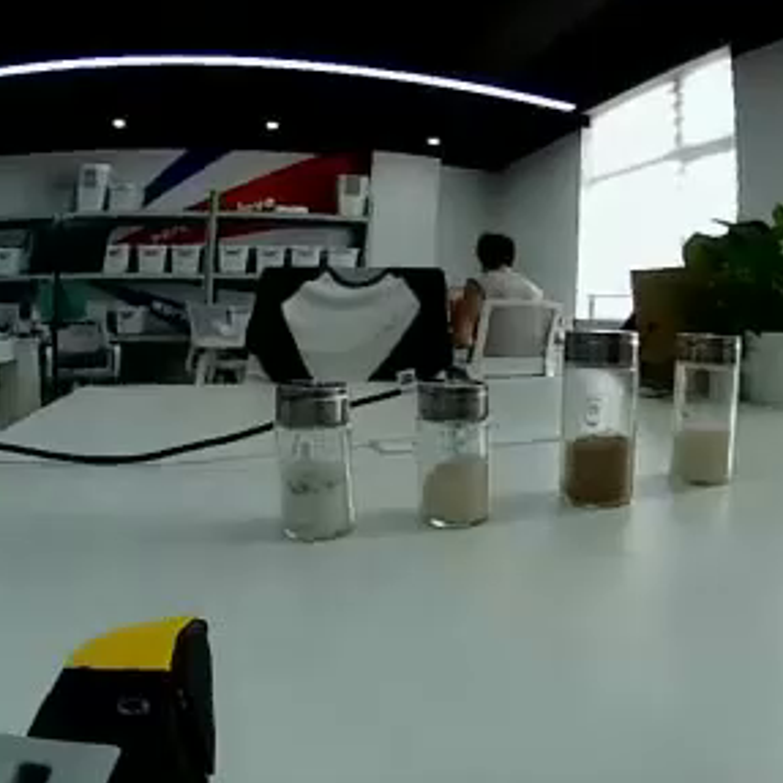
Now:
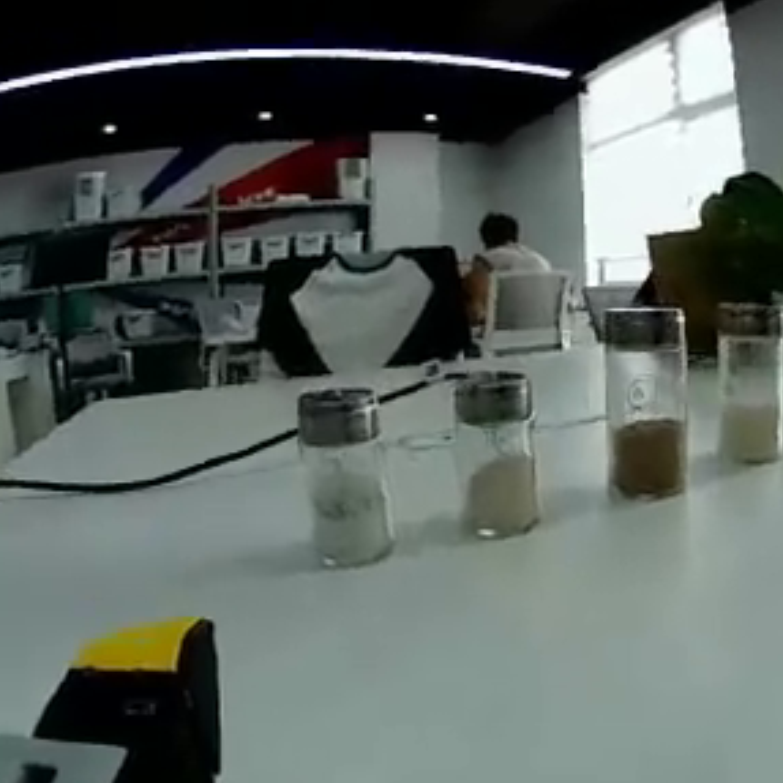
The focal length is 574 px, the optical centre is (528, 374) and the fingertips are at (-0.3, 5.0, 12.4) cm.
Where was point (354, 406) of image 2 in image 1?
[326, 394]
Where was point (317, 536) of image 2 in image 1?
[285, 513]
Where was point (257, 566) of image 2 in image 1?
[223, 533]
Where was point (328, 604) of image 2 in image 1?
[288, 570]
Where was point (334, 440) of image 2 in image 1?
[306, 423]
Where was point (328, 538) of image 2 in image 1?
[293, 515]
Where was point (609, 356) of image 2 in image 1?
[567, 372]
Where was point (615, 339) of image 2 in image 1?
[573, 356]
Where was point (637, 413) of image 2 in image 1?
[590, 427]
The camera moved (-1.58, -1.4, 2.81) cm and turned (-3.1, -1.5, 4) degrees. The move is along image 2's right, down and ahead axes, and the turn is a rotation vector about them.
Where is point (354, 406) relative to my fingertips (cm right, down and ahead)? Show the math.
In image 1: (326, 394)
Lens distortion: small
With the camera's turn undone = (326, 394) rotated by (3.1, 1.5, -4) degrees = (344, 376)
Shift in y = 376 - 406 = -30 px
Pixels from centre = 376 - 374 = 2 px
Depth = (focal length * move down - pixels from centre * move ahead) / shift = (574 * (-1.4) - 2 * 2.81) / (-30) = (-803.6 - 5.62) / (-30) = -809.22 / (-30) = 27.0 cm
Right of the camera ≈ -8.5 cm
Down from the camera ≈ 1.6 cm
From the fingertips = (right, down, depth) - fingertips = (-8.5, 1.6, 27.0) - (-0.3, 5.0, 12.4) = (-8.2, -3.4, 14.6) cm
Between the fingers? no
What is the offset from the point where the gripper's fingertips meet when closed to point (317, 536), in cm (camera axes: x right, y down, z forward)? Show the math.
In image 1: (285, 513)
Lens distortion: significant, but it mostly cancels in the depth
With the camera's turn undone = (285, 513) rotated by (3.1, 1.5, -4) degrees = (314, 495)
Shift in y = 495 - 536 = -41 px
Pixels from centre = 495 - 374 = 121 px
Depth = (focal length * move down - pixels from centre * move ahead) / shift = (574 * (-1.4) - 121 * 2.81) / (-41) = (-803.6 - 340.01) / (-41) = -1143.61 / (-41) = 27.9 cm
Right of the camera ≈ -11.0 cm
Down from the camera ≈ 8.5 cm
From the fingertips = (right, down, depth) - fingertips = (-11.0, 8.5, 27.9) - (-0.3, 5.0, 12.4) = (-10.7, 3.5, 15.5) cm
Between the fingers? no
